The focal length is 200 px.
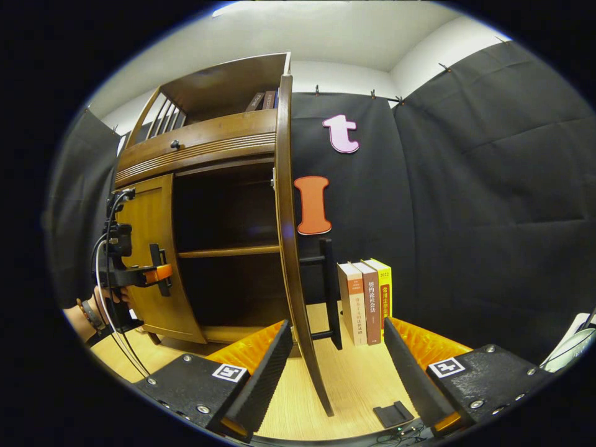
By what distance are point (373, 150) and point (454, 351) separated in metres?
1.279

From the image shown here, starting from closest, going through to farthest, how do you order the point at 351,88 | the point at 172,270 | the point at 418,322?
the point at 172,270
the point at 418,322
the point at 351,88

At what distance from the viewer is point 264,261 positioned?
31.46 inches

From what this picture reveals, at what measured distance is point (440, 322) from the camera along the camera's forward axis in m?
0.717

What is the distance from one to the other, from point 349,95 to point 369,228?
48.59 inches

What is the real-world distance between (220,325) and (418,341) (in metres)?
0.634

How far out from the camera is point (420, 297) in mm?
893

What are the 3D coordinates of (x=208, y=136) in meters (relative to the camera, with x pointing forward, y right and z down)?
(0.470, -0.261, -0.271)

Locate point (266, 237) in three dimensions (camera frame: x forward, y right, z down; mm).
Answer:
(770, -125, 61)

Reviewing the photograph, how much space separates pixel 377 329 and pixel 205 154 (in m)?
0.725

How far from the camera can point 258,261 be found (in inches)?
31.50

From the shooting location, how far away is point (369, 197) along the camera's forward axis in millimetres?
1064

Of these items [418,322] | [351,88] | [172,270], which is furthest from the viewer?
[351,88]

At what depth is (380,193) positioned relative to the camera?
41.76 inches

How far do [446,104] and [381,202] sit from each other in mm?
800

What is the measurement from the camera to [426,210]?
918 mm

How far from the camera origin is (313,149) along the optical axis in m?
1.126

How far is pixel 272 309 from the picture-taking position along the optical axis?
659 millimetres

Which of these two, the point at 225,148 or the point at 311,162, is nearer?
the point at 225,148

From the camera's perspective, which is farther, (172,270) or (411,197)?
(411,197)

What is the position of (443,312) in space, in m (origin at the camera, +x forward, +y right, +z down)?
(0.716, 0.713, 0.520)

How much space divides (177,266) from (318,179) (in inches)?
33.57

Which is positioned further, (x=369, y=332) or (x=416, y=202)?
(x=416, y=202)
